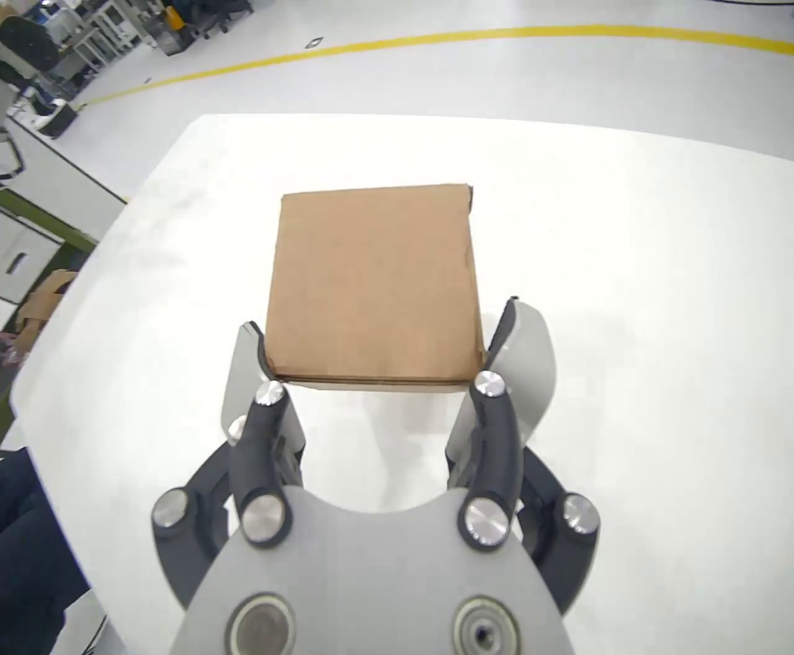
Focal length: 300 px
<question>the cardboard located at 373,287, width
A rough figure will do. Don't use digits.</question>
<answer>Seven centimetres</answer>
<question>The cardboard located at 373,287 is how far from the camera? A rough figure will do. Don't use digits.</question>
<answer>Ten centimetres</answer>
